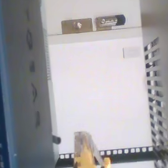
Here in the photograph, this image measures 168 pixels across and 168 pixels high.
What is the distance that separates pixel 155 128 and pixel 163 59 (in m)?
0.16

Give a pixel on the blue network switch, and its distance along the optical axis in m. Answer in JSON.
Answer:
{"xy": [7, 109], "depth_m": 0.273}

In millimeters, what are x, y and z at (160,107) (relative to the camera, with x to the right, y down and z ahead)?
(107, 33, 524)

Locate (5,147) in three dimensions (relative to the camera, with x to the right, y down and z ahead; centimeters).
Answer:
(-5.6, 4.5, 27.1)

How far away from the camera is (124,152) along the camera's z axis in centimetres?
100.3

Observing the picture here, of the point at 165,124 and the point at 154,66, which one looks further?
the point at 154,66

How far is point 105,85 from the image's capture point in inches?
55.24

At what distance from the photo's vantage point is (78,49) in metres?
1.51

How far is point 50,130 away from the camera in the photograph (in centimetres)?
47.3

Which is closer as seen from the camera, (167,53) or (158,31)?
(167,53)

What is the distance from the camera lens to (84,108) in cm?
131.5

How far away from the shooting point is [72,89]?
1358 millimetres

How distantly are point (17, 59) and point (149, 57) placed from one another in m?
0.31

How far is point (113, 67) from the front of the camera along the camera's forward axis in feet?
4.89

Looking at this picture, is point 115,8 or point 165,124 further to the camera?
point 115,8

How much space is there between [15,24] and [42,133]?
0.426ft

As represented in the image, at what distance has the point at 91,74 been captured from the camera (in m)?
1.42

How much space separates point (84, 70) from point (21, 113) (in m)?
1.12
